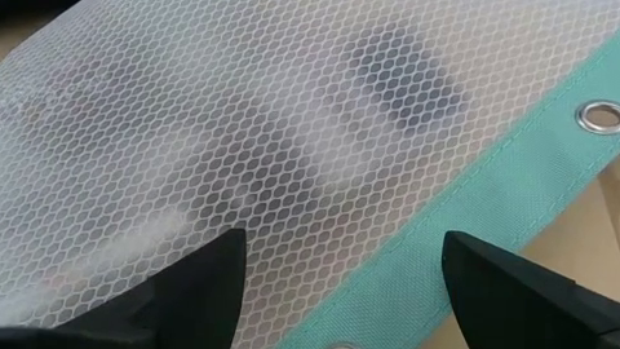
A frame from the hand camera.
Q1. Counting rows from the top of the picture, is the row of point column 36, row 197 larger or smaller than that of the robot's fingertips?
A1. Smaller.

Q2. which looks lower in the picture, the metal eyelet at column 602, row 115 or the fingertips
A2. The fingertips.

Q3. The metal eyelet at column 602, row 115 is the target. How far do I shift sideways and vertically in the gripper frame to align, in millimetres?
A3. Right 82mm; up 31mm.

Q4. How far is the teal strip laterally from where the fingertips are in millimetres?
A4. Right 12mm.

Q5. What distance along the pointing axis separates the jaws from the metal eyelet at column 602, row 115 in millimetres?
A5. Around 30mm.

